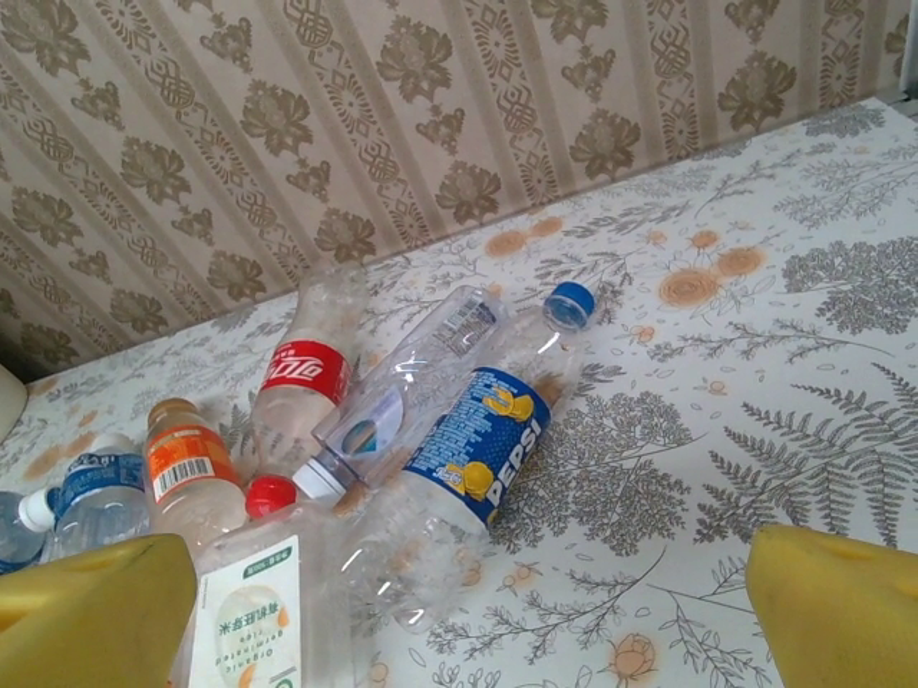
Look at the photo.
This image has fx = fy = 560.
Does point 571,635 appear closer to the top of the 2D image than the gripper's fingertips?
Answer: No.
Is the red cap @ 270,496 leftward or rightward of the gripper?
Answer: Looks like left.
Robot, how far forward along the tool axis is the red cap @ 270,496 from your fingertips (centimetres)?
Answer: Still 20.6 cm.
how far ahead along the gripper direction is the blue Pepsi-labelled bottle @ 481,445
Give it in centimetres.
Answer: About 17.7 cm along the axis.
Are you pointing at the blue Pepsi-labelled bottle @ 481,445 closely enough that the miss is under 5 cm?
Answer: no
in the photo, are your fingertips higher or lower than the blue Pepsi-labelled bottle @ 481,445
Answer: The fingertips are lower in the photo.
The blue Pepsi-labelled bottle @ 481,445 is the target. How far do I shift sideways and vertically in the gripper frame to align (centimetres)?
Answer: Shift 1.0 cm to the right and 10.3 cm down.
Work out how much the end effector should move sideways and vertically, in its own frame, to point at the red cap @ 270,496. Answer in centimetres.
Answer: The alignment correction needed for the red cap @ 270,496 in the gripper frame is 12.0 cm to the left and 16.2 cm down.
